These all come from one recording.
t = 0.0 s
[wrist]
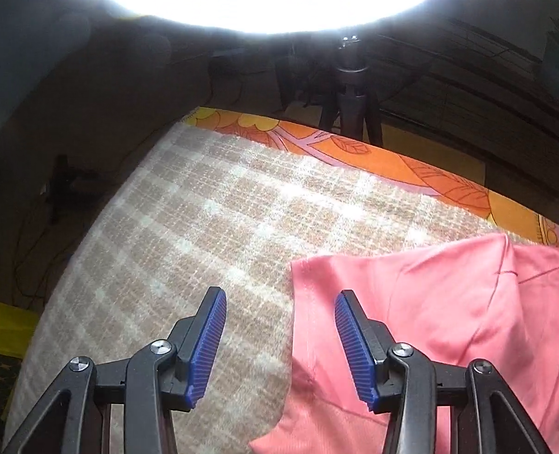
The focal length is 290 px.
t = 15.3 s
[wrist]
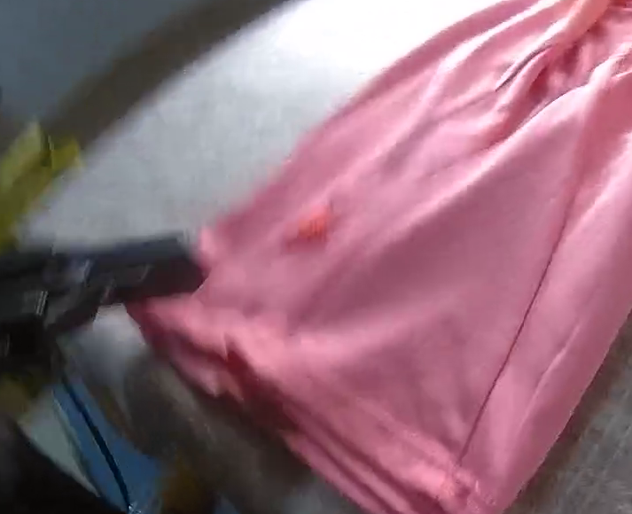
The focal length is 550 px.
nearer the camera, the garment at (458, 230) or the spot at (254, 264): The garment at (458, 230)
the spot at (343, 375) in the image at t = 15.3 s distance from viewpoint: 184mm
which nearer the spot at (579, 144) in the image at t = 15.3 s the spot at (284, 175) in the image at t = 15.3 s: The spot at (579, 144) in the image at t = 15.3 s
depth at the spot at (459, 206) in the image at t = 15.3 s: 221mm
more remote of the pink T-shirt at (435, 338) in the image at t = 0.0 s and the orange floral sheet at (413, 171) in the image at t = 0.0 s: The orange floral sheet
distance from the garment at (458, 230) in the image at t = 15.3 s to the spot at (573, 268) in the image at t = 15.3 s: 50mm
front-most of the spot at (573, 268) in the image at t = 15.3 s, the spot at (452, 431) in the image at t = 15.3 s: The spot at (452, 431) in the image at t = 15.3 s
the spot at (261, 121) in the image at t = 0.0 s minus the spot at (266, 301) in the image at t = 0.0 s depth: 82mm
